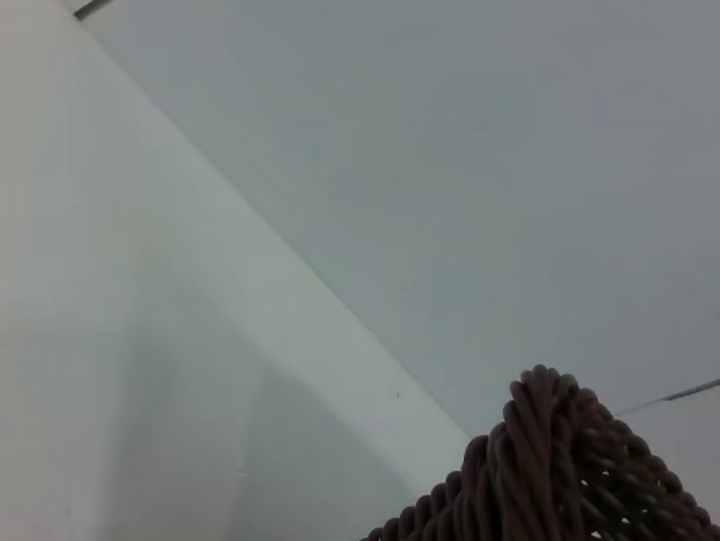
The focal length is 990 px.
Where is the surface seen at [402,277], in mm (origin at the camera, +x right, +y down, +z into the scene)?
(21, 3, 486)

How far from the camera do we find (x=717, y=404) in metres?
0.561

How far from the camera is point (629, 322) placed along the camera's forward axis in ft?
1.693

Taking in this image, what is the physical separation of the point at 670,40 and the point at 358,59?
120 millimetres

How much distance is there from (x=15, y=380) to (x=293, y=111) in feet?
0.636

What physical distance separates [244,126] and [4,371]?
18.9cm

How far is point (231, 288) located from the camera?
41.0 cm

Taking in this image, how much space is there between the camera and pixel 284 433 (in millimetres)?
394

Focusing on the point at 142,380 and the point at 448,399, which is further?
the point at 448,399

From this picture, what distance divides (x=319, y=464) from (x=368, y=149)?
13.8cm

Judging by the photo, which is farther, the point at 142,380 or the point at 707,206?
the point at 707,206

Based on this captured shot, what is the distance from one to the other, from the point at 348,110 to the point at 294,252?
8.2cm

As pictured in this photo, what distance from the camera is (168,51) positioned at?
0.405 metres

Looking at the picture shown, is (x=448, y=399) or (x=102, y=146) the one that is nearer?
(x=102, y=146)

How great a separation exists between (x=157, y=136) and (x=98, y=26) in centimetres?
4.9

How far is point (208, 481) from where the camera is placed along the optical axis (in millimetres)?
335

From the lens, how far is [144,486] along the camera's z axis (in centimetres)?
30.5

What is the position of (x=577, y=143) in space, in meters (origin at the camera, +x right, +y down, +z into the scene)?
(0.092, -0.054, 0.437)

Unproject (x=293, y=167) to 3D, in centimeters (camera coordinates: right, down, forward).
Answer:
(-3.0, -4.6, 44.5)

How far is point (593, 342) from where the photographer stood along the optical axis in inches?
20.67

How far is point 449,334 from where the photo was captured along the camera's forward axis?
511 mm
